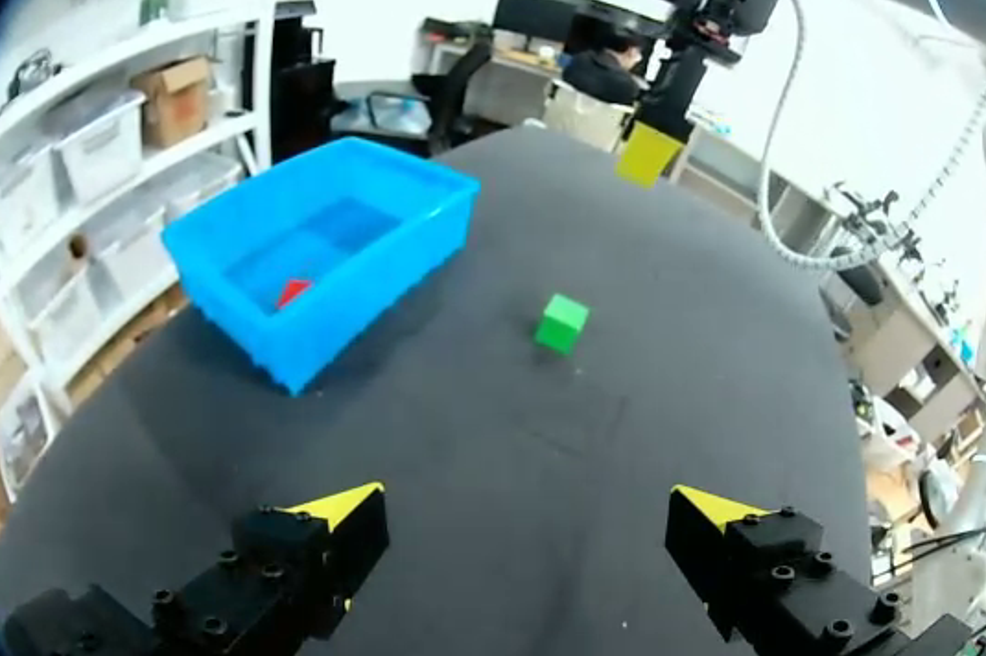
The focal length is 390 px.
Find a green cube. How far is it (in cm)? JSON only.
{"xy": [561, 325], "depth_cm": 29.2}
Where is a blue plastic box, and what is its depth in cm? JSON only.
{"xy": [356, 218], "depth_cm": 35.4}
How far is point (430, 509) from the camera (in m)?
0.20
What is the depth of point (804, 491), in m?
0.28
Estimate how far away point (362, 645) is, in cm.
13.6
